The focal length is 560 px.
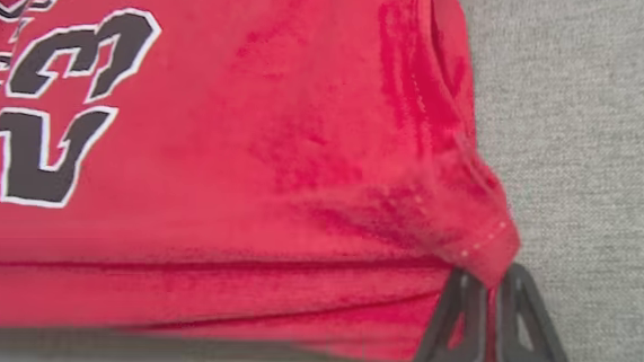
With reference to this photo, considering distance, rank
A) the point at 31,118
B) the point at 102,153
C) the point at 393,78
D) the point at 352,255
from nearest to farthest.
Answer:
1. the point at 352,255
2. the point at 393,78
3. the point at 102,153
4. the point at 31,118

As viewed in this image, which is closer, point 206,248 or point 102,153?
point 206,248

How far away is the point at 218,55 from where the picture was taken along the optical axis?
225 mm

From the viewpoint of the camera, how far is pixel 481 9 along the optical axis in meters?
0.176

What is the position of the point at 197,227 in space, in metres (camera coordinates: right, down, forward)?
(-0.036, 0.014, 0.180)

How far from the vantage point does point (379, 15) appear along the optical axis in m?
0.182

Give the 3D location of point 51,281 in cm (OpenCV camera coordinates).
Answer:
(-8.8, 3.4, 20.9)

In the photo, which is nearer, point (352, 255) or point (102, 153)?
point (352, 255)

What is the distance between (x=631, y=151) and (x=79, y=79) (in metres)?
0.221

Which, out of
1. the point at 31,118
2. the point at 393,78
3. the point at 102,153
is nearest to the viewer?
the point at 393,78

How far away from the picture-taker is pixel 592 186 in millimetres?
133

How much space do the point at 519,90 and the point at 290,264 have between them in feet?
0.271

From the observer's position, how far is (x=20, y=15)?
0.320m

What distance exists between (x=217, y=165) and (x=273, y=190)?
0.028 m

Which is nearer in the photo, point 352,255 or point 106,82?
point 352,255

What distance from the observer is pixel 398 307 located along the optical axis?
142 millimetres

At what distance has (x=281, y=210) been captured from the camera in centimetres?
16.7

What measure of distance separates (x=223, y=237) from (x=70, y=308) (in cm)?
6.6

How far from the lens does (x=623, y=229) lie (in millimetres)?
125

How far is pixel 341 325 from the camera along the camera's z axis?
15.0cm

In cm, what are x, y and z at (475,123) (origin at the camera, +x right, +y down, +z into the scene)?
(4.4, -1.7, 15.9)

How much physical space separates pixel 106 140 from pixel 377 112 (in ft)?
0.368
